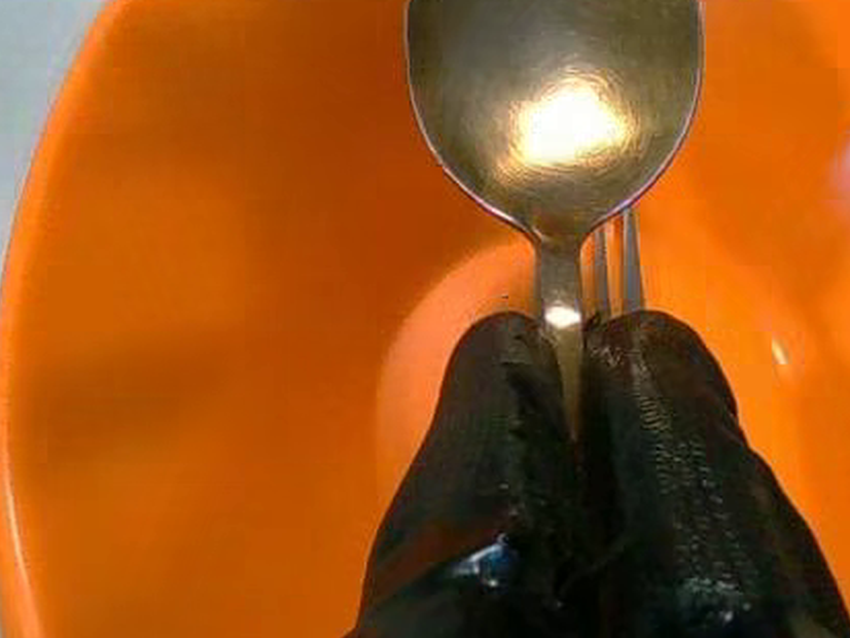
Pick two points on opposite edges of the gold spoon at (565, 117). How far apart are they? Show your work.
True span: about 3.8 cm
Edge pixels: (418, 117), (690, 117)
Apparent span = 690 - 418 = 272 px
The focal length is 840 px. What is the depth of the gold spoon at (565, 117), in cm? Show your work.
Distance = focal length * true span / apparent span = 840 * 3.8 / 272 = 11.7 cm
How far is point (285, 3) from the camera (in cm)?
13.9
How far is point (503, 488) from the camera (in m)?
0.064
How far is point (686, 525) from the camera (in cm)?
6.3
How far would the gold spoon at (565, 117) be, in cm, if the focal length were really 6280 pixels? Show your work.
Distance = focal length * true span / apparent span = 6280 * 3.8 / 272 = 87.7 cm
